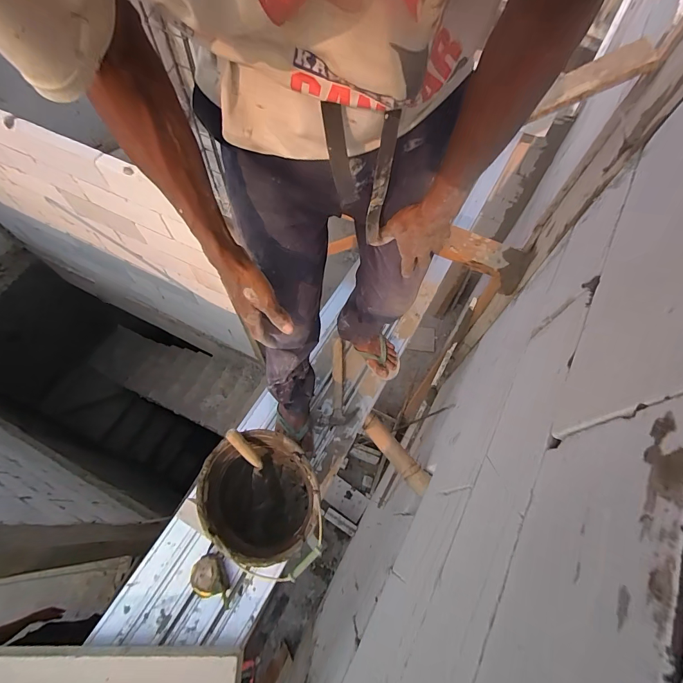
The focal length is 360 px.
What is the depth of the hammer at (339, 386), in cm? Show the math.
Opposite edges: (342, 340), (340, 426)
Physical span parallel to the image plane ~ 27.4 cm
Apparent span = sqrt((342 - 340)**2 + (426 - 340)**2) = 86 px
Depth = focal length * physical span / apparent span = 360 * 27.4 / 86 = 114.7 cm
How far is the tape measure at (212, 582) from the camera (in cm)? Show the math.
Opposite edges: (208, 553), (225, 605)
Physical span parallel to the image plane ~ 13.7 cm
Apparent span = sqrt((225 - 208)**2 + (605 - 553)**2) = 55 px
Depth = focal length * physical span / apparent span = 360 * 13.7 / 55 = 89.7 cm
